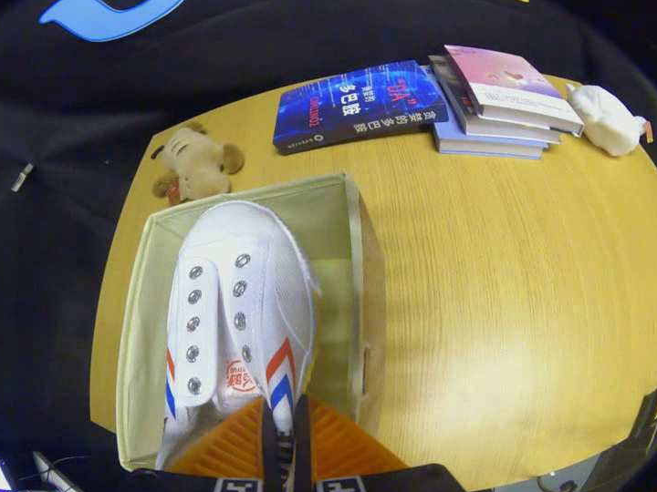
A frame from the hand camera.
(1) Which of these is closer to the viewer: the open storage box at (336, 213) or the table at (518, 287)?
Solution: The open storage box.
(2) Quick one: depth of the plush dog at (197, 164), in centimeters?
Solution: Approx. 44.5 centimeters.
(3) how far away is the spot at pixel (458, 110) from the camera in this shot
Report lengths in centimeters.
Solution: Approx. 35.1 centimeters.
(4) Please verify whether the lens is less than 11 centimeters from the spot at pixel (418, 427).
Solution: No.
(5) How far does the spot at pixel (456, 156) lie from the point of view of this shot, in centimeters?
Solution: Approx. 38.6 centimeters.
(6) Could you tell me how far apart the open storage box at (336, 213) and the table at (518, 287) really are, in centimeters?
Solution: Approx. 23.3 centimeters.
